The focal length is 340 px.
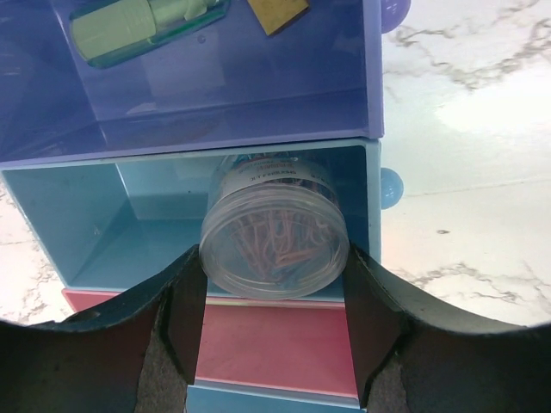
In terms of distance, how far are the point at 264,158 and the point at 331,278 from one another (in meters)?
0.056

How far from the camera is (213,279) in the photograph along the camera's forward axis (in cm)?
13.6

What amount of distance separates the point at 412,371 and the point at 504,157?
0.491 ft

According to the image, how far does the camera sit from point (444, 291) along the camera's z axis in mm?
224

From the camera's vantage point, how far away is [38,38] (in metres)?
0.166

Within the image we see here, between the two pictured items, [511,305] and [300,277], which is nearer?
[300,277]

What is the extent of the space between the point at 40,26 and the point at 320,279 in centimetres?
18.3

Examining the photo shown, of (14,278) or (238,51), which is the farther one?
(14,278)

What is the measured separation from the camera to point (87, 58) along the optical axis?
0.166 meters

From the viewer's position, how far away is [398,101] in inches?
6.67

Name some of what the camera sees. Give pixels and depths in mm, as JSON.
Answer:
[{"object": "light blue bin", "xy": [77, 224], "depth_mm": 185}, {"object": "purple-blue bin", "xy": [216, 104], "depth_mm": 184}]

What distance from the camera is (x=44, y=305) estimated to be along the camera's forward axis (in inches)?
13.22

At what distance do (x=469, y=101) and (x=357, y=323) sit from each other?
0.401ft

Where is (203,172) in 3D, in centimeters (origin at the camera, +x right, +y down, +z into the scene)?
(-4.8, -2.2, 20.9)

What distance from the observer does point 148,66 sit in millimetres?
181

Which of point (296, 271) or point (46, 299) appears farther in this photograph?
point (46, 299)

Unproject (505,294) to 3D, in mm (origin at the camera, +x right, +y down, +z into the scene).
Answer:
(145, 56, 215)

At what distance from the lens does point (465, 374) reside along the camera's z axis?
0.053 m
